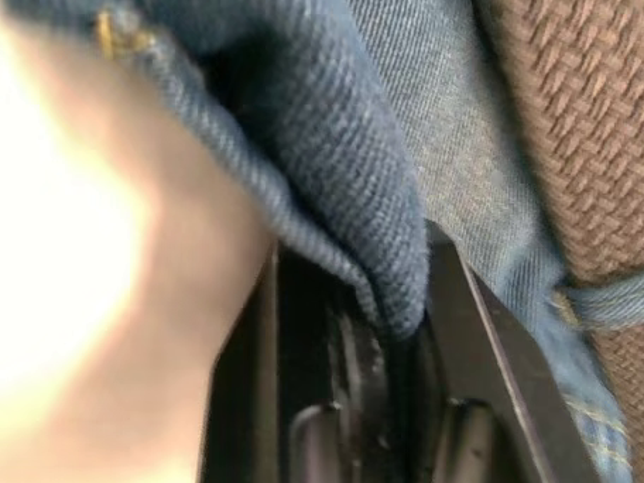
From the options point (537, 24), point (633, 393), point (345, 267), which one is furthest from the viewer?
point (633, 393)

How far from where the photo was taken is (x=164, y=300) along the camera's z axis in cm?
8.2

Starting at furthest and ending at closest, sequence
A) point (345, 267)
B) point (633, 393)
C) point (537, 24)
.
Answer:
1. point (633, 393)
2. point (537, 24)
3. point (345, 267)

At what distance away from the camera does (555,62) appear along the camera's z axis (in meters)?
0.095

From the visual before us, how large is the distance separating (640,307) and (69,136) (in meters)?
0.117

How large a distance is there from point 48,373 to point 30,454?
0.036ft

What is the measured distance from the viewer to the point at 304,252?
0.066 m

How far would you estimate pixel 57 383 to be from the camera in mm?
76

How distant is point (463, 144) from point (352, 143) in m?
0.046

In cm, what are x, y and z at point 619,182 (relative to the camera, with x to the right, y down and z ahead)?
(5.8, -1.2, 10.8)

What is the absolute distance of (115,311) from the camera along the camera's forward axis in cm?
7.9

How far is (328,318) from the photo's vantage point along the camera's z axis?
6.2 cm

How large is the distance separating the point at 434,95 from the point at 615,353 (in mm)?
84

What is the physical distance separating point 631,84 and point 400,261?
0.213 ft

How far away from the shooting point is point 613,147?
103 millimetres

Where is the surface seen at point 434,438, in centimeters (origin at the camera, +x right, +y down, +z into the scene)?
(1.2, 2.2, 6.2)

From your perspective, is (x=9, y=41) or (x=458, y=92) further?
(x=458, y=92)

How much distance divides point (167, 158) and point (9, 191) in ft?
0.069

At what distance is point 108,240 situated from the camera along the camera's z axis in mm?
77

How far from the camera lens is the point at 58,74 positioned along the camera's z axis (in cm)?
6.9

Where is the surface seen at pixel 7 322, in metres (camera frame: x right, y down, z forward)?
(-0.041, 0.011, 0.072)

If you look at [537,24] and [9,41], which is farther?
[537,24]
